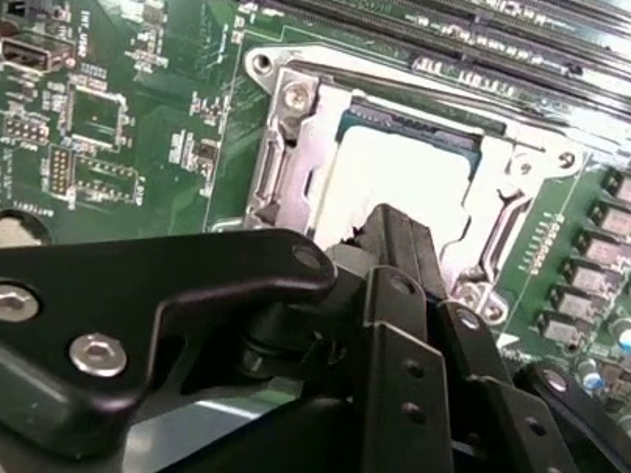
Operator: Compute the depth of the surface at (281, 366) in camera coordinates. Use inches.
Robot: 4.4 in
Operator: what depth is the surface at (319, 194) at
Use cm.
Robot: 19.0 cm
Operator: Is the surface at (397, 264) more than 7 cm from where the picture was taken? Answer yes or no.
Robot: yes
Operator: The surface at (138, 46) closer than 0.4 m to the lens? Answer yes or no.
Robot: yes
